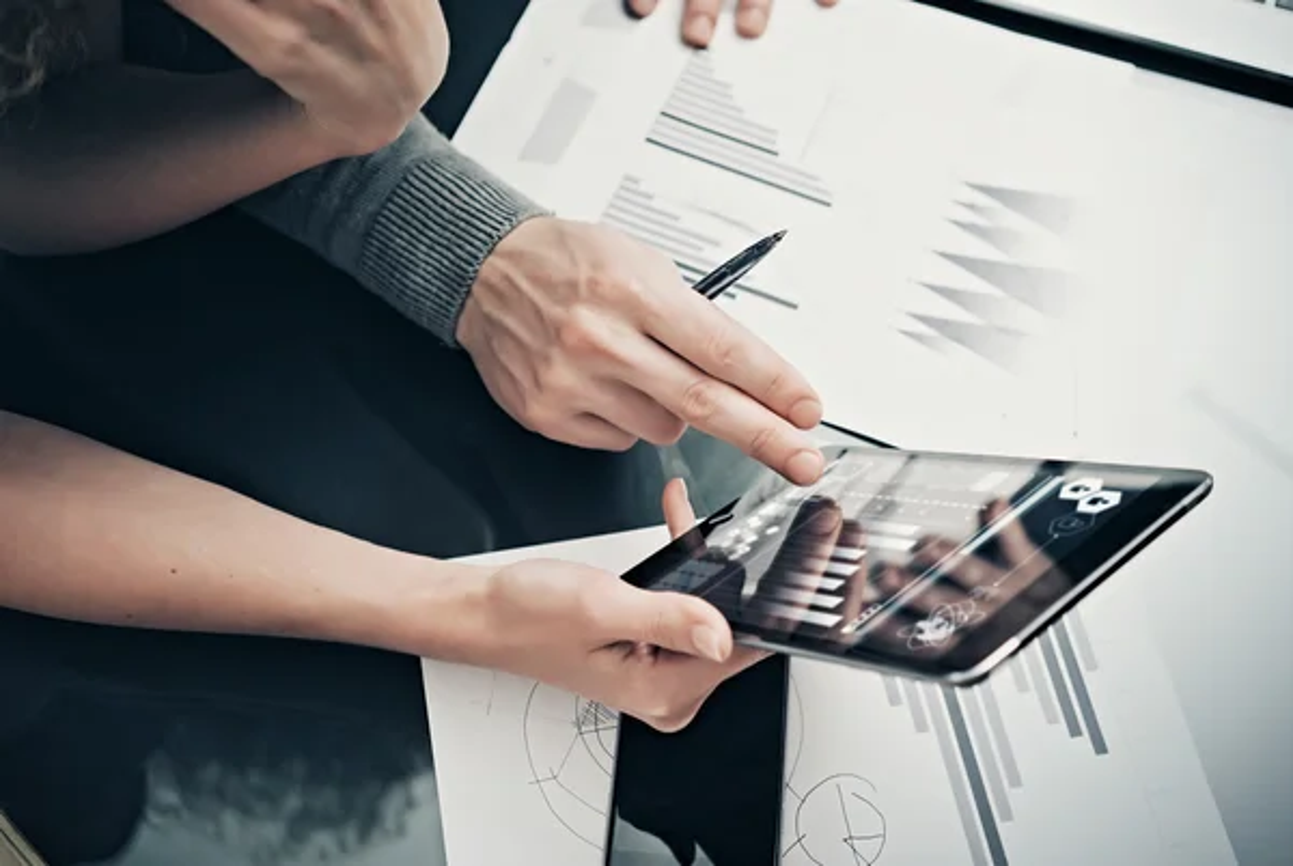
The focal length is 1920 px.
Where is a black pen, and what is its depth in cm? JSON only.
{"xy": [735, 268], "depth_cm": 85.7}
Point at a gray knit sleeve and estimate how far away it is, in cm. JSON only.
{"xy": [401, 222], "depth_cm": 87.6}
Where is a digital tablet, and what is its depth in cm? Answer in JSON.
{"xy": [919, 554], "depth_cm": 73.6}
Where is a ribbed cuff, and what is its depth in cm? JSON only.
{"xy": [438, 238], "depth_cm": 87.5}
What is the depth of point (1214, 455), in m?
0.85
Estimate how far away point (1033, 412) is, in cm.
86.3
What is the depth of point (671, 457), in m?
0.86
